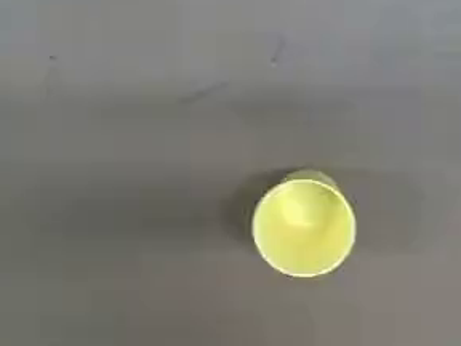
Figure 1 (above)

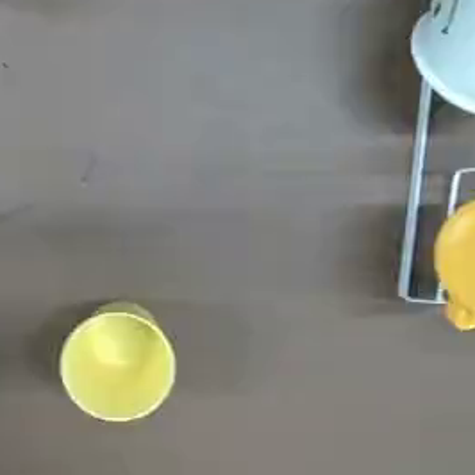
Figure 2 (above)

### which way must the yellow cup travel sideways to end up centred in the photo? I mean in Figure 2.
right

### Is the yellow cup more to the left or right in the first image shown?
right

